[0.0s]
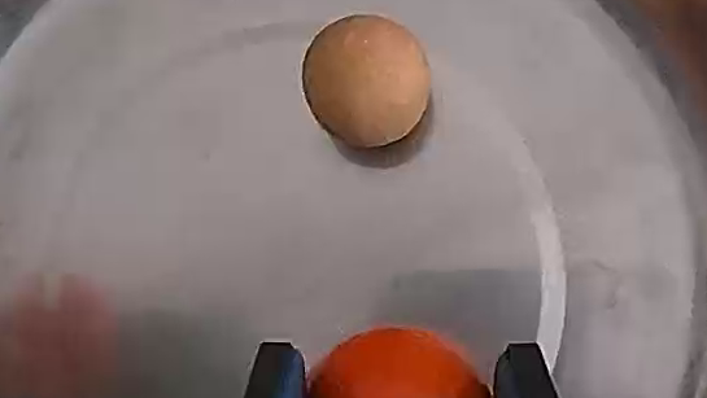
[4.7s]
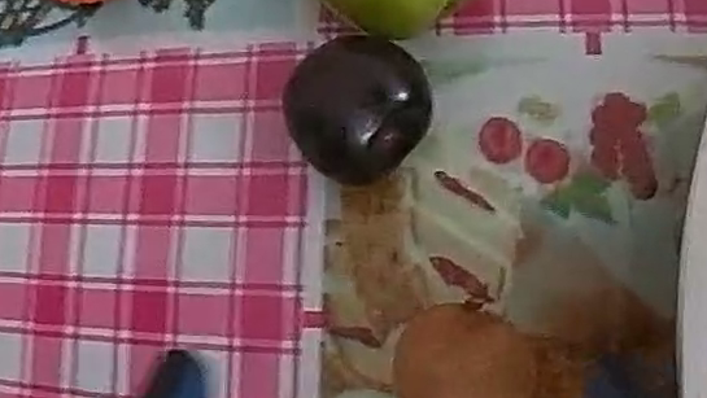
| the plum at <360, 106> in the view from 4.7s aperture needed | 1 in. |
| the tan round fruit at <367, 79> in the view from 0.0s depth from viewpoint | 6 in. |
